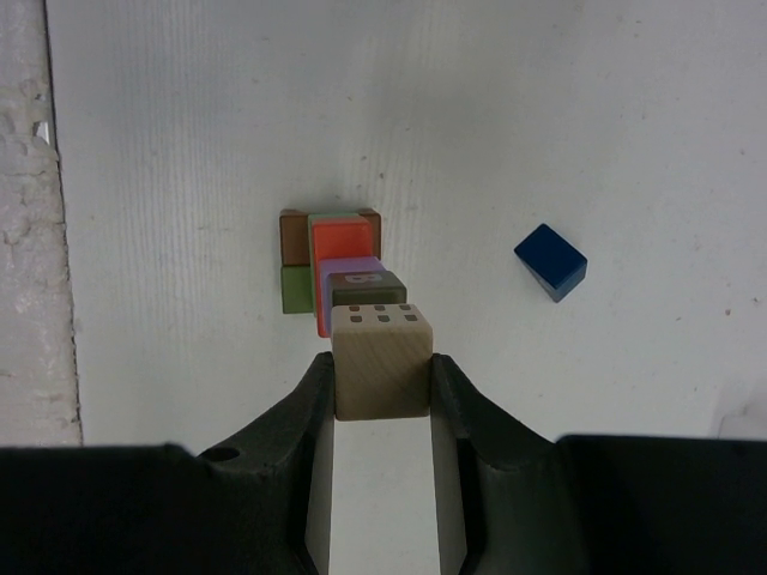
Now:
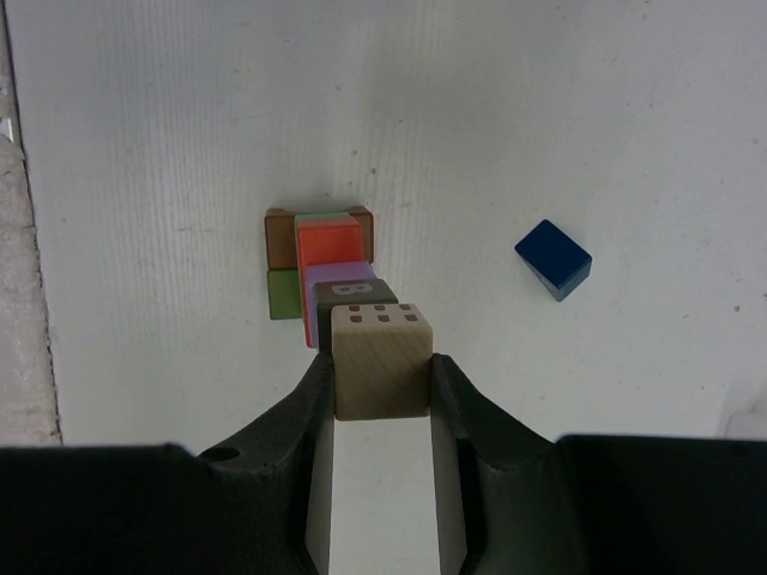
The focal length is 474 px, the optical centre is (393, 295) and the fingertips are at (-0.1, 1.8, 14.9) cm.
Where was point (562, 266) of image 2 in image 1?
[559, 268]
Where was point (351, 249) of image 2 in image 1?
[362, 246]
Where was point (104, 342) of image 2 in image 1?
[125, 333]
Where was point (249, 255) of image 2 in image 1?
[264, 253]
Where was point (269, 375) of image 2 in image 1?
[279, 369]
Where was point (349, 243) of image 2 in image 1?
[359, 241]
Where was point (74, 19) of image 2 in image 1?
[110, 33]
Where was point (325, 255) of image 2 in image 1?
[337, 251]
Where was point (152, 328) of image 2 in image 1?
[170, 322]
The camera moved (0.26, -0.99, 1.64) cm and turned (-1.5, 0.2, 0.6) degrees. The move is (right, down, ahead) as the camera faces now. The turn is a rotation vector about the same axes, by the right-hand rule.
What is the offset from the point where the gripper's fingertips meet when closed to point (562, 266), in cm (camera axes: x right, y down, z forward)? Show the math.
In image 1: (559, 268)
Lens distortion: small, but the parallax is too slight for a reliable depth
Estimated depth ~ 30.3 cm
Right of the camera = (x - centre x) * depth / focal length = (562 - 393) * 30.3 / 474 = 10.8 cm
Down from the camera = (y - centre y) * depth / focal length = (266 - 295) * 30.3 / 474 = -1.9 cm
From the fingertips = (right, down, depth) - fingertips = (10.8, -1.9, 30.3) - (-0.1, 1.8, 14.9) = (10.9, -3.7, 15.4) cm
If I closed now, would that point be between the fingertips? no
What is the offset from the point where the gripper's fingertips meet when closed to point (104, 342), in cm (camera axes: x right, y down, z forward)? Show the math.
In image 1: (125, 333)
Lens distortion: small
With the camera's turn undone = (125, 333) rotated by (1.5, -0.2, -0.6) degrees = (124, 323)
Disparity in x = 124 - 104 = 20 px
Pixels from centre = 124 - 393 = -269 px
Depth = (focal length * move right - pixels from centre * move ahead) / disparity = (474 * 0.26 - (-269) * 1.64) / 20 = (123.24 - (-441.16)) / 20 = 564.4 / 20 = 28.2 cm
Right of the camera ~ -17.4 cm
Down from the camera ~ 2.8 cm
From the fingertips = (right, down, depth) - fingertips = (-17.4, 2.8, 28.2) - (-0.1, 1.8, 14.9) = (-17.3, 1.0, 13.3) cm
If I closed now, would that point be between the fingertips? no
